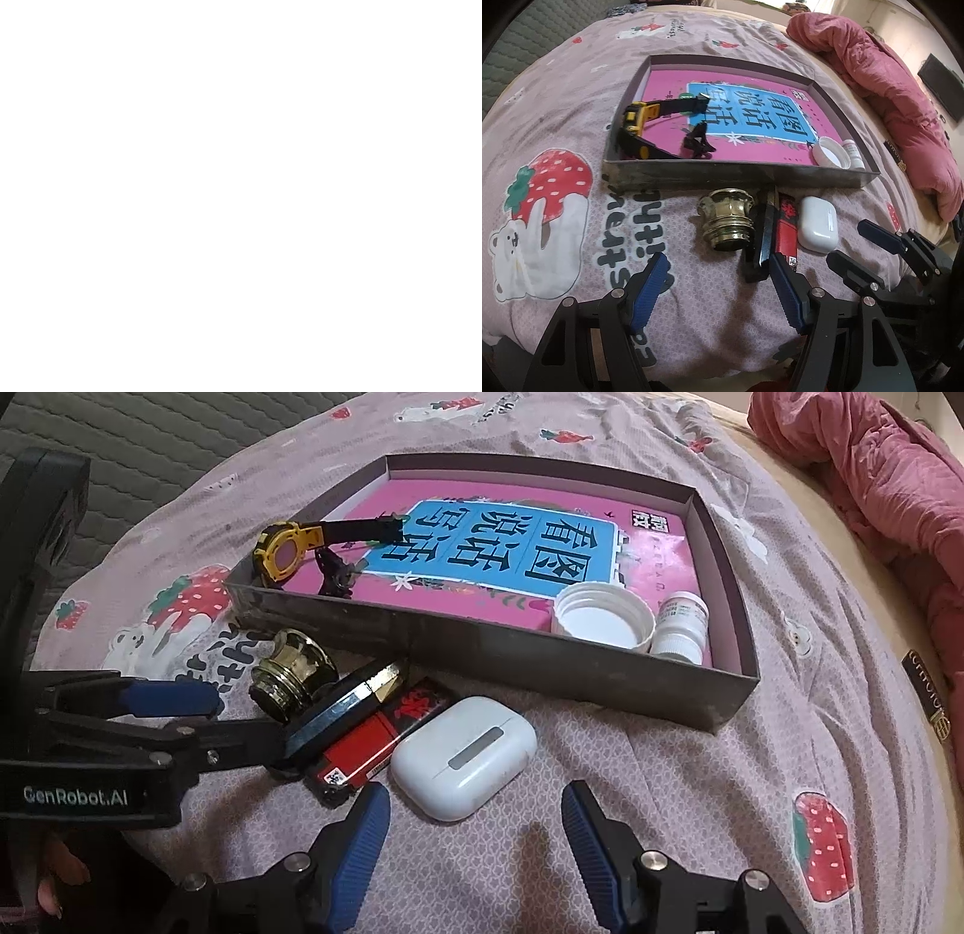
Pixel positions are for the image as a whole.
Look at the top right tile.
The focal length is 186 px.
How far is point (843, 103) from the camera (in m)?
0.318
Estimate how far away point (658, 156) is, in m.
0.128
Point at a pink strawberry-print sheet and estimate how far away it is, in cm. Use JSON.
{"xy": [572, 121], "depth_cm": 15.4}
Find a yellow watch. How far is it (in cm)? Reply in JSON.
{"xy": [636, 117], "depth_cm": 11.9}
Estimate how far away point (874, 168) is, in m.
0.183
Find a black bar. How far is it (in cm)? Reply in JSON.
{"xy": [764, 241], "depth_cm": 13.2}
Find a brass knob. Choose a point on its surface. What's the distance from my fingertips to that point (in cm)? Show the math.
Where the fingertips would meet: pixel (719, 255), depth ≈ 13.1 cm
Brass knob: pixel (727, 219), depth ≈ 12.1 cm
Forward = object depth - fingertip depth = 12.1 - 13.1 = -1.0 cm
Right of the fingertips ≈ 0.6 cm
Down from the fingertips ≈ -2.7 cm
Total distance = √(forward² + right² + down²) = √((-1.0)² + 0.6² + (-2.7)²) = 2.9 cm
